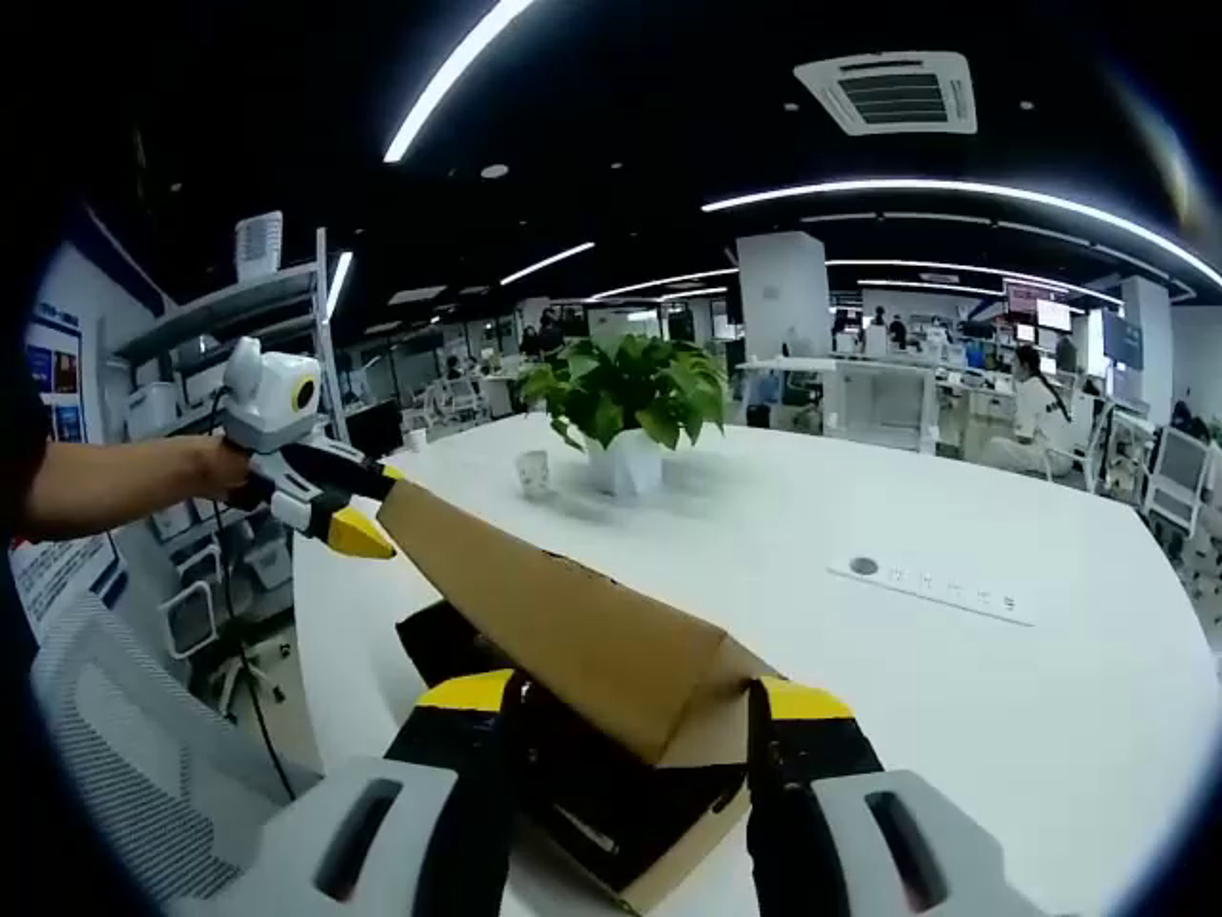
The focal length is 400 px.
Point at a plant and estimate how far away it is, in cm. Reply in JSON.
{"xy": [659, 386], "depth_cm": 67.2}
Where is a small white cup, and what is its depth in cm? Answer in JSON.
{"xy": [531, 463], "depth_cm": 79.6}
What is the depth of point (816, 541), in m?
0.525
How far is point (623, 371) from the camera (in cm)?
64.5
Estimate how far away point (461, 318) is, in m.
6.021
